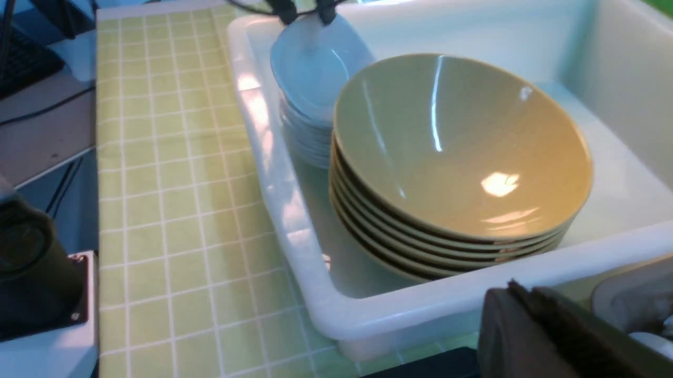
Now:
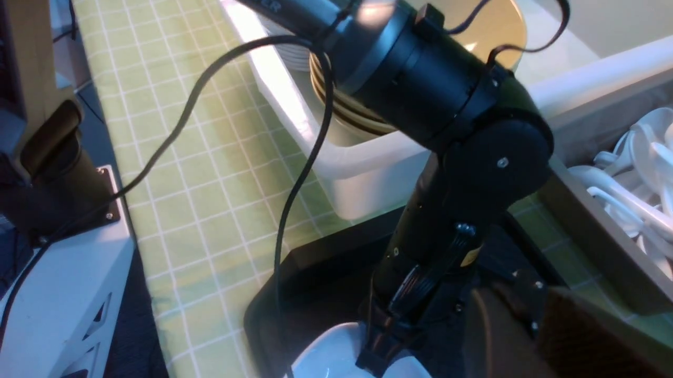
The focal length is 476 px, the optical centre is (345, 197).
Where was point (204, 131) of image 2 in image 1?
[204, 223]
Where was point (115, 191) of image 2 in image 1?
[90, 285]
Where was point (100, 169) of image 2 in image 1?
[78, 255]
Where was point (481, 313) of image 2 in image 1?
on the gripper
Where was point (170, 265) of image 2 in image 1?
out of view
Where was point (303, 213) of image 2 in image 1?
[299, 345]
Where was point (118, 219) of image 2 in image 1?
[84, 321]
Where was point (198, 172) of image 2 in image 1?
[187, 275]
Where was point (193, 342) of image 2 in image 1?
out of view
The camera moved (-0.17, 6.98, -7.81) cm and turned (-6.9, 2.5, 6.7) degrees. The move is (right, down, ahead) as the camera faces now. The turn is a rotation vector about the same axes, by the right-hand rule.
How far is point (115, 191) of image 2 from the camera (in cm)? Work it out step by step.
In image 1: (90, 285)
Lens distortion: small
With the camera's turn undone = (90, 285) rotated by (6.9, -2.5, -6.7) degrees = (77, 259)
Parallax in y = 259 - 191 = 68 px
Pixels from centre = 259 - 197 = 62 px
Depth = (focal length * move down - pixels from centre * move ahead) / parallax = (476 * 6.98 - 62 * (-7.81)) / 68 = (3322.48 - (-484.22)) / 68 = 3806.7 / 68 = 56.0 cm
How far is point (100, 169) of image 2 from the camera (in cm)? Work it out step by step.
In image 1: (78, 255)
Lens distortion: small
With the camera's turn undone = (78, 255) rotated by (6.9, -2.5, -6.7) degrees = (59, 231)
Parallax in y = 231 - 169 = 62 px
Pixels from centre = 231 - 197 = 34 px
Depth = (focal length * move down - pixels from centre * move ahead) / parallax = (476 * 6.98 - 34 * (-7.81)) / 62 = (3322.48 - (-265.54)) / 62 = 3588.02 / 62 = 57.9 cm
